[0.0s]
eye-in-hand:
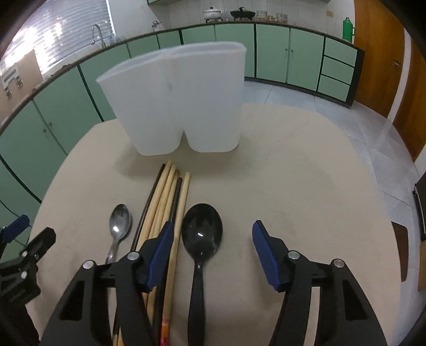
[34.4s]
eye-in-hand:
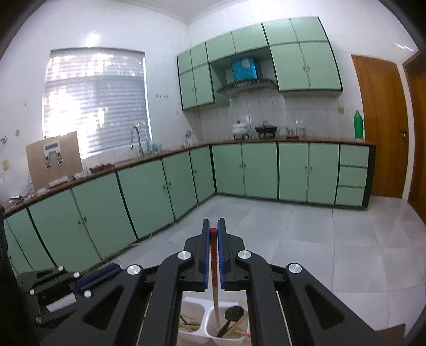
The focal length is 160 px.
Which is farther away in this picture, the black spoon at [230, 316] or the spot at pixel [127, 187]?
spot at pixel [127, 187]
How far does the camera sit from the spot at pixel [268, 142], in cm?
178.9
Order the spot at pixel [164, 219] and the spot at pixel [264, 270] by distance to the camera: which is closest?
spot at pixel [264, 270]
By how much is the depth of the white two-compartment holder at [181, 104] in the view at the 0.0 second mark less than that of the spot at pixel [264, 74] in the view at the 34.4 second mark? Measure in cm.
182.1
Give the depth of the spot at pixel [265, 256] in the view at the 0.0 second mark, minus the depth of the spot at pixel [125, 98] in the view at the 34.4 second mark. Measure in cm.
-156.4
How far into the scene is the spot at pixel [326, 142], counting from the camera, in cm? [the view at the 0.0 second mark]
20.0
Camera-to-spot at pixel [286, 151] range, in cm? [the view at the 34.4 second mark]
169.7
